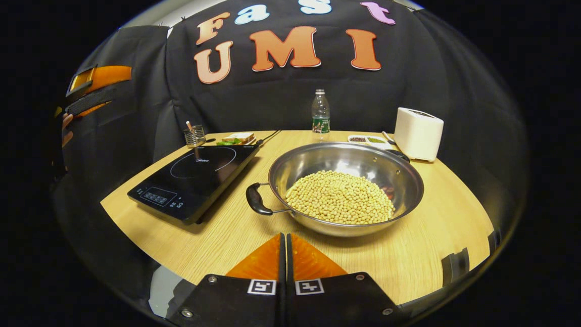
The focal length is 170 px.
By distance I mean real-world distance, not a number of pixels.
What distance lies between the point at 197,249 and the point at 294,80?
72.6 centimetres

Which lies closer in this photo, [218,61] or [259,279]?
[259,279]

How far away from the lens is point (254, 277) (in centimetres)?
7.3

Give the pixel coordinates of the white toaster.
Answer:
(419, 134)

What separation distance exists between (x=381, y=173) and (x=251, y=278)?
0.943 feet

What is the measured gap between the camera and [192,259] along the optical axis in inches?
6.03

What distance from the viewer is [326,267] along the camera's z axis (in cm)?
8.6

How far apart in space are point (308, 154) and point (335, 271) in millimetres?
253

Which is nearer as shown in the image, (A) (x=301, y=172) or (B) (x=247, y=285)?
(B) (x=247, y=285)

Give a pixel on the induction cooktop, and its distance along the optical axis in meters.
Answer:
[195,180], 0.258 meters

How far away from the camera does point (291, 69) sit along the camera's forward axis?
23.48 inches

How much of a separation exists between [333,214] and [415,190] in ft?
0.434

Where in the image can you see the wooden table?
(429, 253)

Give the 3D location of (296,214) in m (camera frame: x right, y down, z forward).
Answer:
(0.007, 0.062, 0.165)

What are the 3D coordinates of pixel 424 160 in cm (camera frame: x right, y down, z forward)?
(39.2, -1.1, 35.5)

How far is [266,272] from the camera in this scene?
8.0cm

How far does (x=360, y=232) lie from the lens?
0.149m

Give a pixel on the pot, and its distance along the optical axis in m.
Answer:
[345, 188], 0.272 m

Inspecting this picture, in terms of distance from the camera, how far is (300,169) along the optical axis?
0.305m

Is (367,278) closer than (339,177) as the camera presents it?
Yes

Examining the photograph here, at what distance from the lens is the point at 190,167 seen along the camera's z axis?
0.306 m
